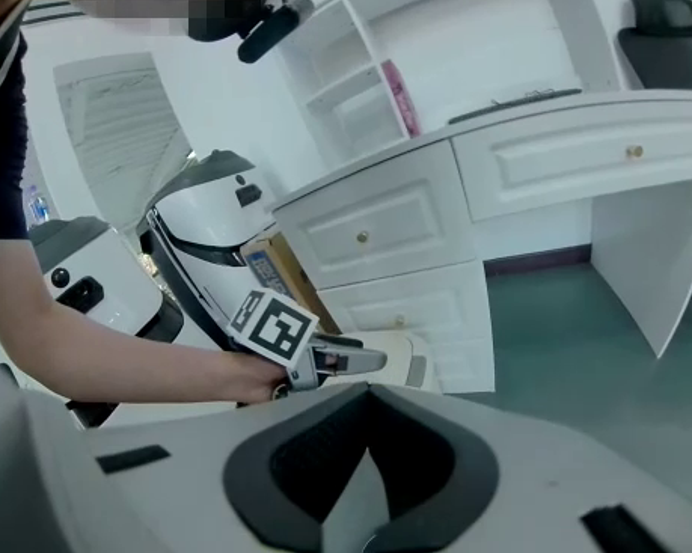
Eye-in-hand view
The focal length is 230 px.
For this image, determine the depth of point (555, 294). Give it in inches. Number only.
31.2
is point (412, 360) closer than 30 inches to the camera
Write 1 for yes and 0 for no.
1
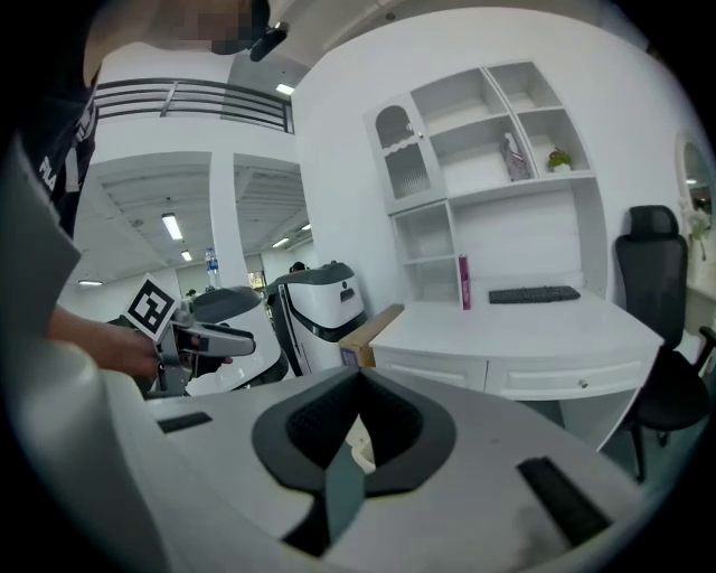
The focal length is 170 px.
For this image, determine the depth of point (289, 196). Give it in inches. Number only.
124.7
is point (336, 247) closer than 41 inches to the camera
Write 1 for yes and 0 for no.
0
